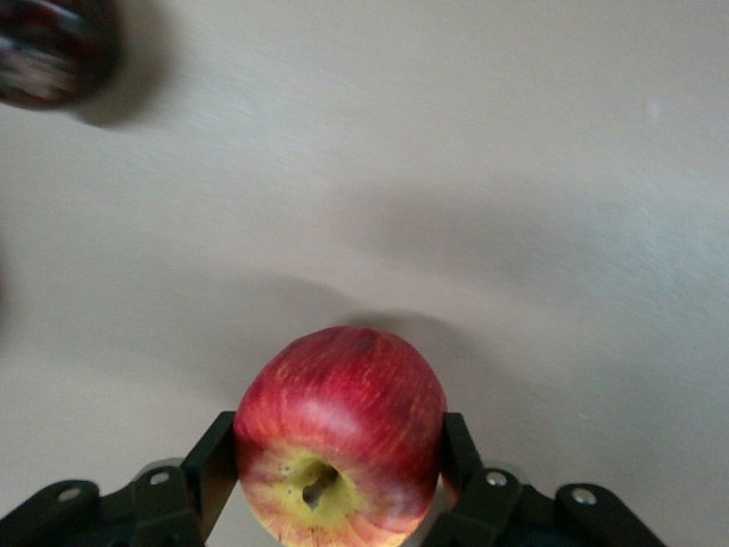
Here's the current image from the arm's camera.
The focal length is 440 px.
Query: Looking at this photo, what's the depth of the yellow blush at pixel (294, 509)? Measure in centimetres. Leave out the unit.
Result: 13.2
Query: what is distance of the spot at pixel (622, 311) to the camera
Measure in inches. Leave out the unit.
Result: 7.5
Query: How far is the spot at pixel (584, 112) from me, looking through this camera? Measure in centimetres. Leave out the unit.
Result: 17.4
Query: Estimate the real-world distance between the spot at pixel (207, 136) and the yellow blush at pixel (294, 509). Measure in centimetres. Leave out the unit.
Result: 15.0
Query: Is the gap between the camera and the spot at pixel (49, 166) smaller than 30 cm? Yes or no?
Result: Yes
